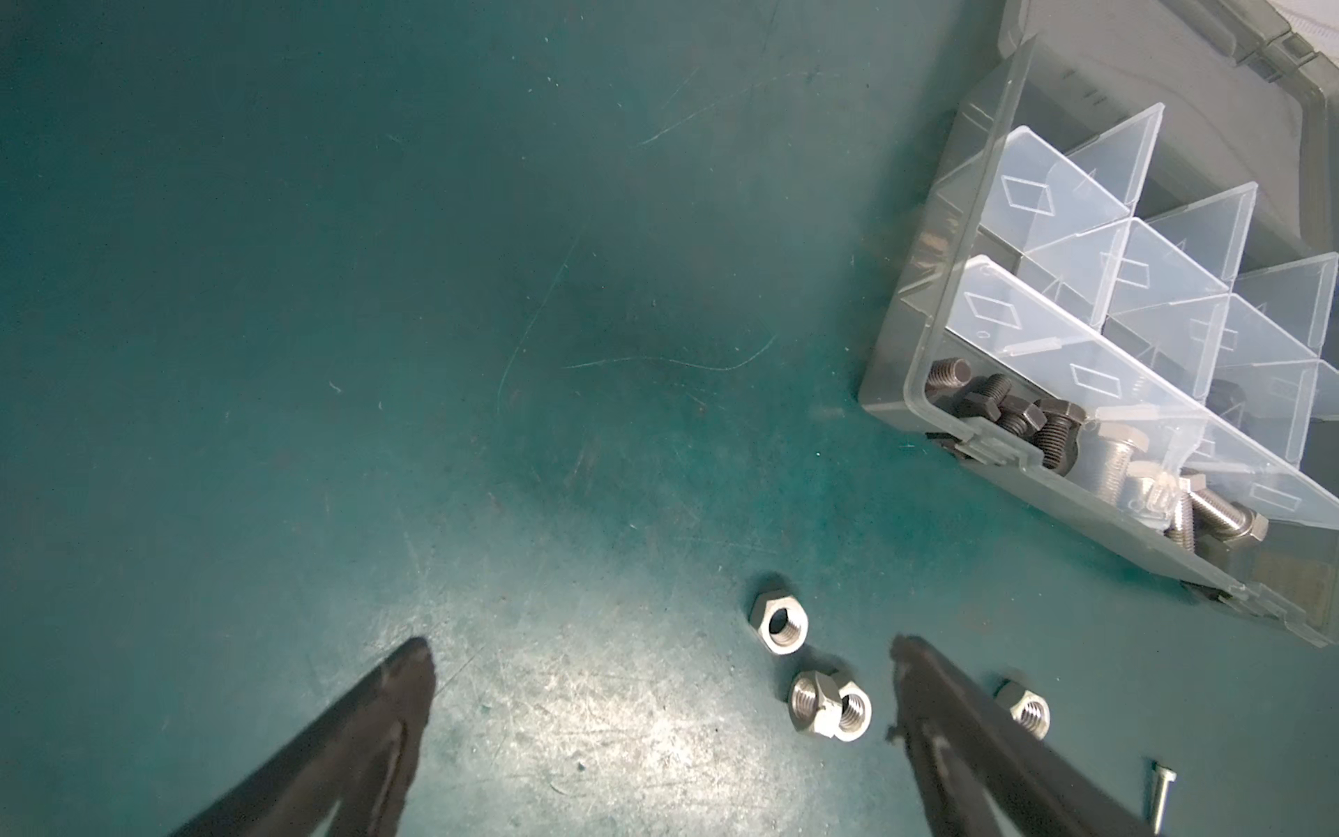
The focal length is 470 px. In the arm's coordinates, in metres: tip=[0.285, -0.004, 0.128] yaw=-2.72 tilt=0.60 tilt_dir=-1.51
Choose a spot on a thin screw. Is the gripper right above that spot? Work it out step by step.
Thin screw: pixel (1164, 774)
Spot straight below the gripper: (594, 552)
Error right in the image ≈ 0.335 m
Error up in the image ≈ -0.138 m
Image right, in the arm's axes = (cos(yaw), sin(yaw)) = (cos(-2.72), sin(-2.72)) = (-0.912, -0.409)
Image up, in the arm's axes = (-sin(yaw), cos(yaw)) = (0.409, -0.912)
Move = error right × image right + error up × image up = 0.335 × (-0.912, -0.409) + (-0.138) × (0.409, -0.912) = (-0.362, -0.011) m
New position = tip + move = (0.285, -0.004) + (-0.362, -0.011) = (-0.077, -0.015) m
Distance to move = √((-0.362)² + (-0.011)²) = 0.362 m
Lined up (within 0.02 m)? 0.362 ≥ 0.02, so no
